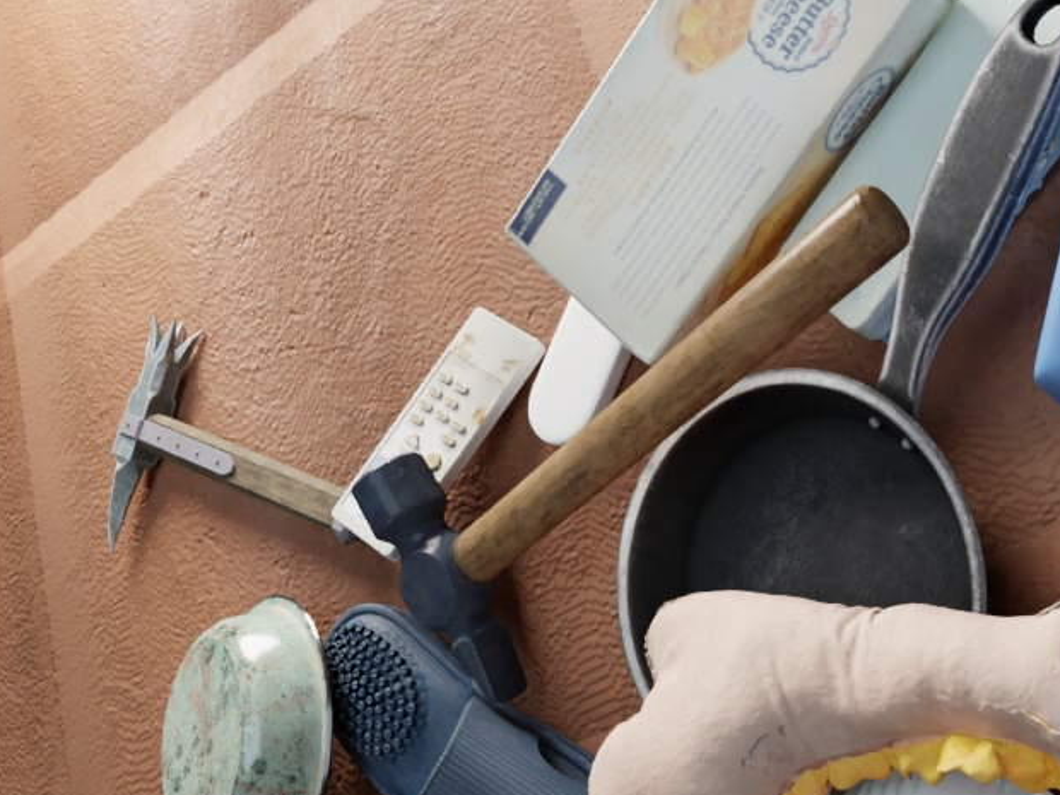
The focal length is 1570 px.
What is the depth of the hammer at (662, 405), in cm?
68.4
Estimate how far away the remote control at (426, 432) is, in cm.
81.8
